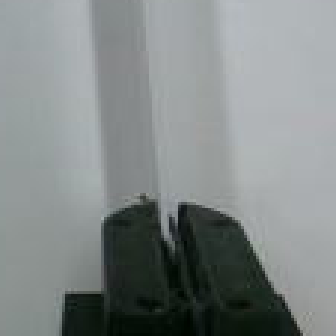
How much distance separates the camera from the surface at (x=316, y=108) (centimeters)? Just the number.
20.2
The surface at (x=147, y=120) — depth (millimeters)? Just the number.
197
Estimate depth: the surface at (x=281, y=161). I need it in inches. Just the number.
7.9
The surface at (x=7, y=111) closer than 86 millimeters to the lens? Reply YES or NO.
NO
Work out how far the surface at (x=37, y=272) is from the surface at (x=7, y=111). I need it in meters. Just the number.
0.050
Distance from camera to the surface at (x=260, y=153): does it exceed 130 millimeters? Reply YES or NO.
YES
